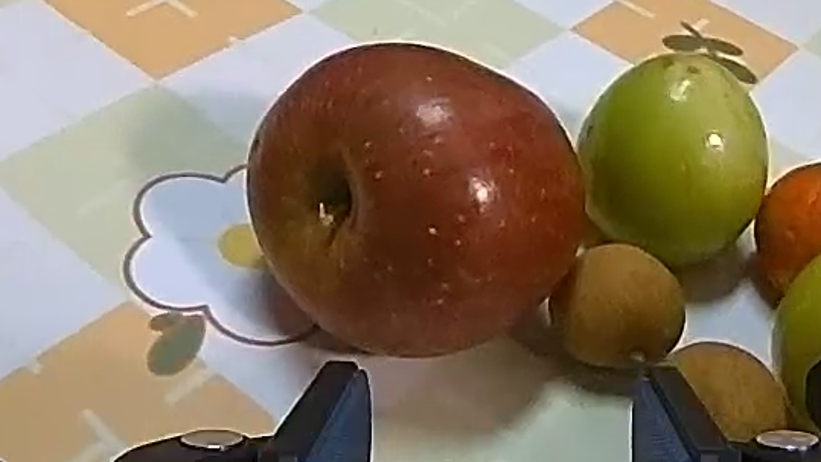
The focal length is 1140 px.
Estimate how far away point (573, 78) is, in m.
0.325
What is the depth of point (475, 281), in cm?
20.5
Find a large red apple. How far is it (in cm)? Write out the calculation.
Pixel: (412, 188)
Endpoints: (296, 79), (527, 310)
Span in the image = √((527 − 296)² + (310 − 79)²) = 327 px
Physical span ≈ 6.2 cm
Depth = focal length × physical span / span in the image = 1140 × 6.2 / 327 = 21.6 cm
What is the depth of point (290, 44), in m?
0.312
